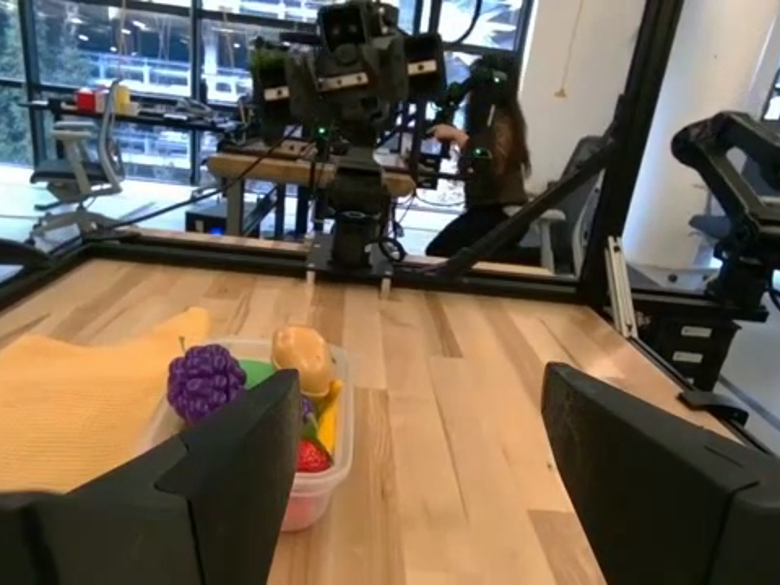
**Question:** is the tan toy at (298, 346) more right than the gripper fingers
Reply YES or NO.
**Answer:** NO

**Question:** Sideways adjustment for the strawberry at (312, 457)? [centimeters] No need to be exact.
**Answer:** left: 4 centimeters

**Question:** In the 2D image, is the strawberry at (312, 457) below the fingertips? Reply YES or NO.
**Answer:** YES

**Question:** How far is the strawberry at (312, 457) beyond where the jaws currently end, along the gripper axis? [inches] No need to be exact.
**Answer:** 6 inches

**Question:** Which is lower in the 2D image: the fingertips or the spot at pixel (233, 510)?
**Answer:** the spot at pixel (233, 510)

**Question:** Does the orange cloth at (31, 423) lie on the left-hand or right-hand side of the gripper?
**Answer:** left

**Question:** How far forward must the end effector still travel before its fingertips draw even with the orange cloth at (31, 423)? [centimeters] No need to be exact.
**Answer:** 19 centimeters

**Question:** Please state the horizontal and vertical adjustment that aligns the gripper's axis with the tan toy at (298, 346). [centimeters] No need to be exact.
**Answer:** left: 6 centimeters, down: 10 centimeters

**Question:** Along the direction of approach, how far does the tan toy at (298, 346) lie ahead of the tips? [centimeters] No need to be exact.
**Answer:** 24 centimeters

